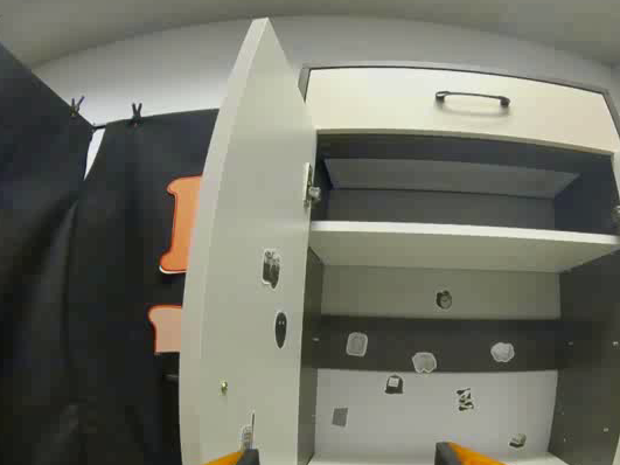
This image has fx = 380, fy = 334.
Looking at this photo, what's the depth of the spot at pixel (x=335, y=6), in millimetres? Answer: 1826 millimeters.
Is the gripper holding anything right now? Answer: No, the orange-tipped fingers at the bottom edge look empty.
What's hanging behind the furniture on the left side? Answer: Black curtain-like fabric held up with clips.
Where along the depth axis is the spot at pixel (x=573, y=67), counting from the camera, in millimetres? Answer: 1672 millimeters.
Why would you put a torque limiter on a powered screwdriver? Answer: It stops driving at a set torque so you don't strip the screw or damage the part.
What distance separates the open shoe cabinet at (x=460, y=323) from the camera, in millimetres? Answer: 627 millimeters.
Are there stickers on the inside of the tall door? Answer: Yes, there are a few small stickers on it.
